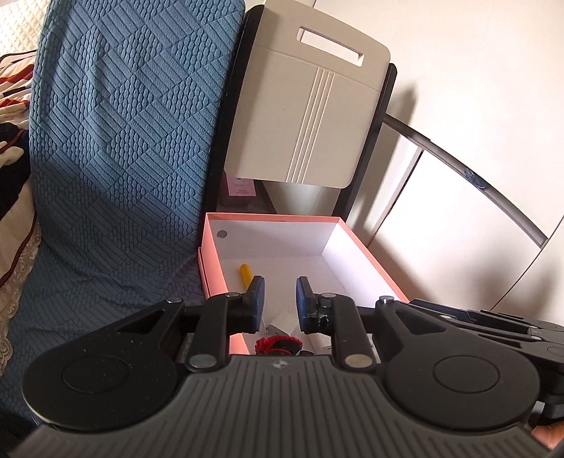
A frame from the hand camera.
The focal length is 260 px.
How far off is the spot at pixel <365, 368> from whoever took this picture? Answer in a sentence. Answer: The spot at pixel <365, 368> sits 5.7 cm from the camera.
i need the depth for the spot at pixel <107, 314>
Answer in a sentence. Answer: From the viewpoint of this photo, the spot at pixel <107, 314> is 34.5 cm away.
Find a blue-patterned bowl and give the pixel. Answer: The camera can't see the blue-patterned bowl from here.
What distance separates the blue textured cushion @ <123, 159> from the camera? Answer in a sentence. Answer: From the viewpoint of this photo, the blue textured cushion @ <123, 159> is 38.6 cm away.
